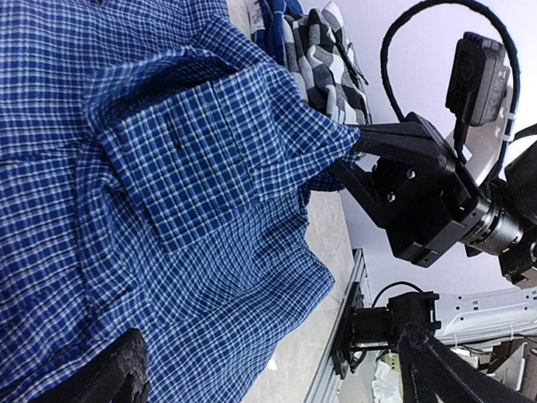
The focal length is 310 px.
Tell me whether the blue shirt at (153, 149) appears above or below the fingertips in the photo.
above
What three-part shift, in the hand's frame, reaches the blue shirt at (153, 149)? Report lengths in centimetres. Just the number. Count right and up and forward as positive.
[-5.2, 4.4, 6.7]
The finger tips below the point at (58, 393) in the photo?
no
